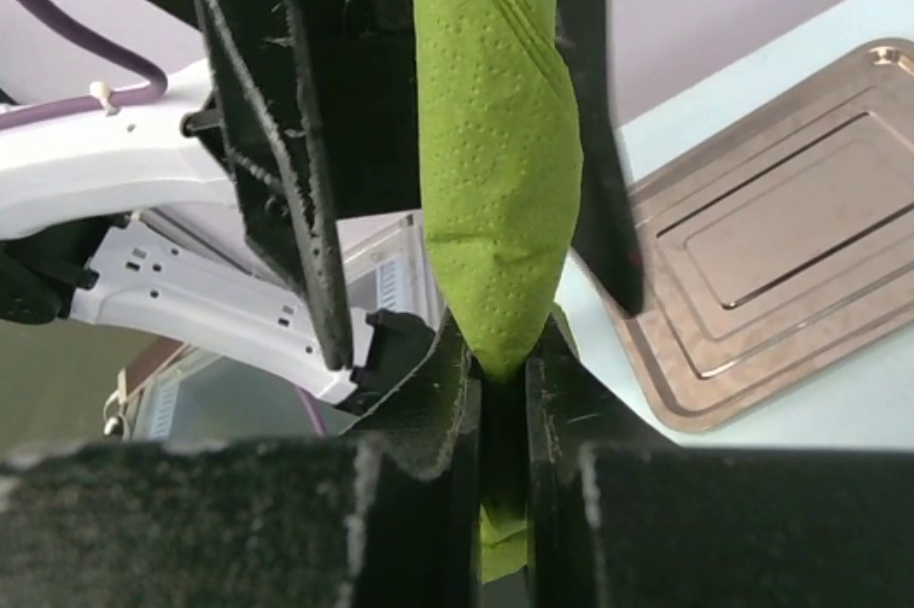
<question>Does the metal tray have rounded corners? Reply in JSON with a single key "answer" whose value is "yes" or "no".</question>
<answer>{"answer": "yes"}</answer>
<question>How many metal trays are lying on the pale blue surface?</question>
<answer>There is one metal tray on the pale blue surface.</answer>
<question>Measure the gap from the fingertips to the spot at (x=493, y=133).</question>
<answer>6cm</answer>
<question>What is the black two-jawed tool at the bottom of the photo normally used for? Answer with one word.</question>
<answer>Gripping</answer>
